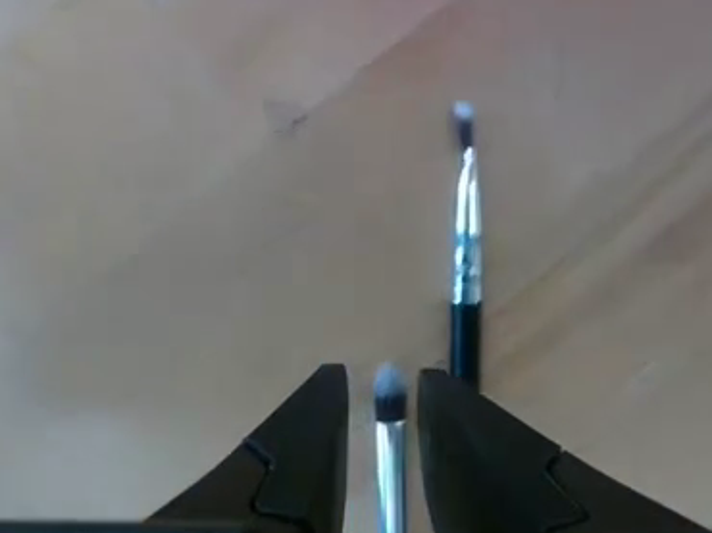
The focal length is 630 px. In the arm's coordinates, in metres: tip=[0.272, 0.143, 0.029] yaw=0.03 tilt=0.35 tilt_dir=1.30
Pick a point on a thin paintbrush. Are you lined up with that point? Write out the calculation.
Thin paintbrush: pixel (385, 495)
Spot straight below the gripper: (364, 386)
Error right in the image ≈ 0.005 m
Error up in the image ≈ -0.024 m
Image right, in the arm's axes = (cos(yaw), sin(yaw)) = (cos(0.03), sin(0.03)) = (1.000, 0.030)
Image up, in the arm's axes = (-sin(yaw), cos(yaw)) = (-0.030, 1.000)
Move = error right × image right + error up × image up = 0.005 × (1.000, 0.030) + (-0.024) × (-0.030, 1.000) = (0.006, -0.024) m
New position = tip + move = (0.272, 0.143) + (0.006, -0.024) = (0.278, 0.119) m
Length of the move = √(0.006² + (-0.024)²) = 0.025 m
Lined up (within 0.02 m)? 0.025 ≥ 0.02, so no
